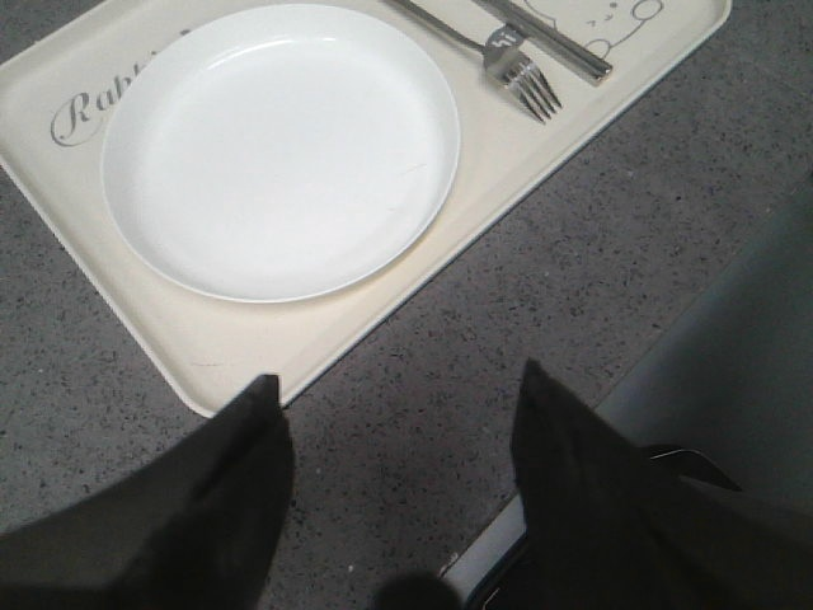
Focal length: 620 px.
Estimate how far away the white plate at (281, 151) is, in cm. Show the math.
Real size ~ 18.3 cm
Edges: (103, 152), (457, 152)
Size in pixels = 457 - 103 = 354 px
Depth = focal length * real size / size in pixels = 620 * 18.3 / 354 = 32.1 cm
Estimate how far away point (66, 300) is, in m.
0.31
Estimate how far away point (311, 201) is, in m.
0.33
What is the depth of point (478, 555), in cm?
25.5
